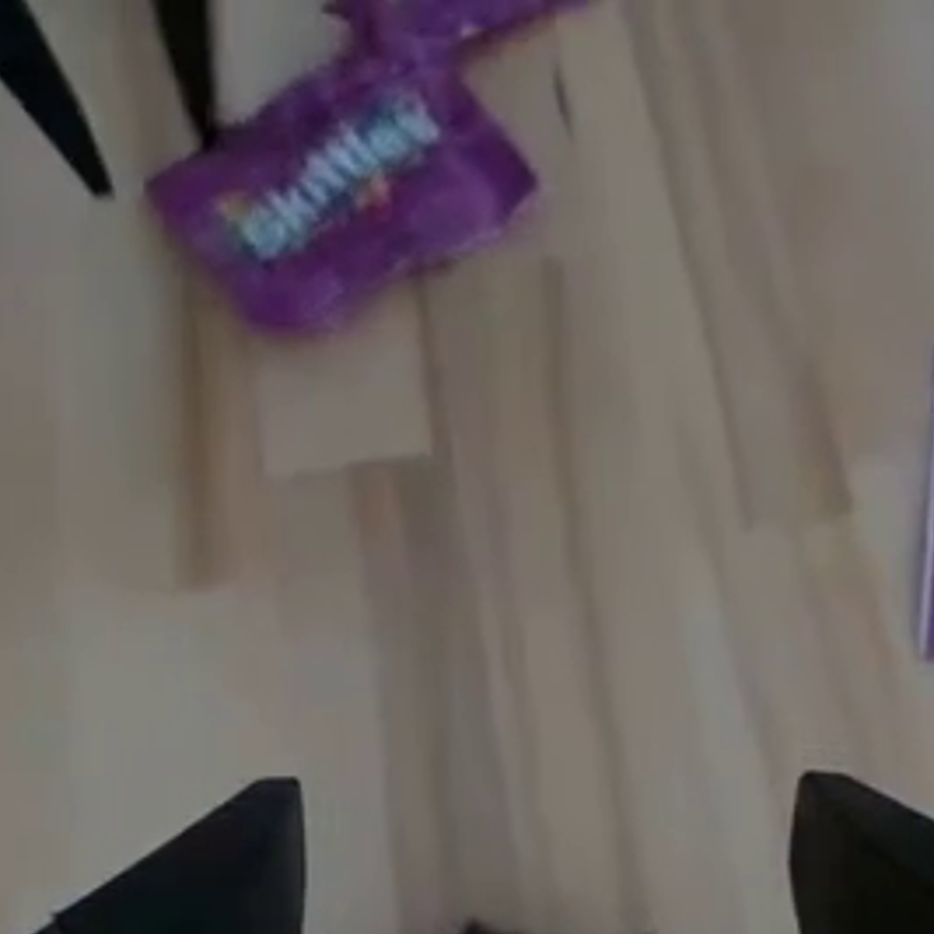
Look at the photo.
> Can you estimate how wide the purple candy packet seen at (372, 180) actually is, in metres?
Approx. 0.083 m
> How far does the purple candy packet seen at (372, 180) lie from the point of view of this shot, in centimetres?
Approx. 29.3 cm
